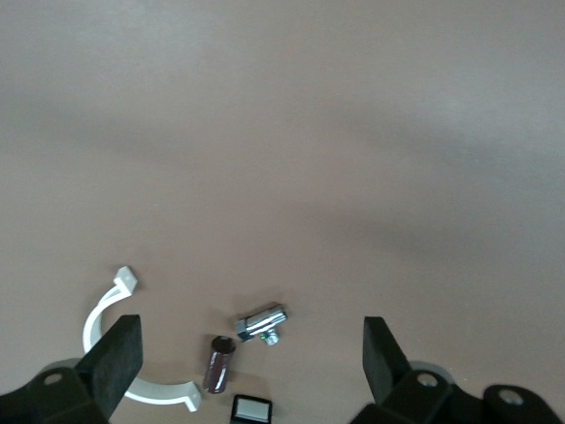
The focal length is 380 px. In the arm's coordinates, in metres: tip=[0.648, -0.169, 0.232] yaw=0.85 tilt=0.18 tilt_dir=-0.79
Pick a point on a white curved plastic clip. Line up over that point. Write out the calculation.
White curved plastic clip: at (154, 394)
Where the gripper would land: (268, 193)
Gap right in the picture ~ -0.144 m
Gap up in the picture ~ -0.251 m
Picture right, in the arm's axes = (cos(yaw), sin(yaw)) = (cos(0.85), sin(0.85)) = (0.660, 0.751)
Picture up, in the arm's axes = (-sin(yaw), cos(yaw)) = (-0.751, 0.660)
Move = gap right * picture right + gap up * picture up = -0.144 * (0.660, 0.751) + (-0.251) * (-0.751, 0.660) = (0.093, -0.274) m
Goal = tip + move = (0.648, -0.169) + (0.093, -0.274) = (0.741, -0.443) m
Length of the move = sqrt(0.093**2 + (-0.274)**2) = 0.289 m
Already lined up (within 0.02 m)? 0.289 >= 0.02, so no
